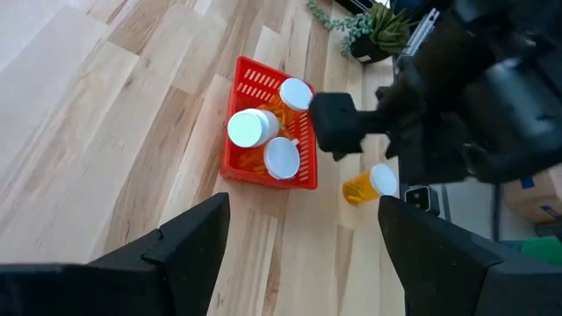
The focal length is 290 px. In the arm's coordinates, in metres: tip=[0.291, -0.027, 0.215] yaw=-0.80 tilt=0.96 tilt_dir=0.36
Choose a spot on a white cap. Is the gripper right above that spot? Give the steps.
White cap: pixel (295, 92)
Going straight down, the gripper lands at: (182, 273)
Gap right in the picture ~ 0.085 m
Gap up in the picture ~ 0.207 m
Picture right, in the arm's axes = (cos(yaw), sin(yaw)) = (cos(-0.80), sin(-0.80)) = (0.697, -0.717)
Picture up, in the arm's axes = (-sin(yaw), cos(yaw)) = (0.717, 0.697)
Move = gap right * picture right + gap up * picture up = 0.085 * (0.697, -0.717) + 0.207 * (0.717, 0.697) = (0.208, 0.083) m
Goal = tip + move = (0.291, -0.027) + (0.208, 0.083) = (0.499, 0.056) m
Length of the move = sqrt(0.208**2 + 0.083**2) = 0.224 m
Lined up (within 0.02 m)? 0.224 >= 0.02, so no
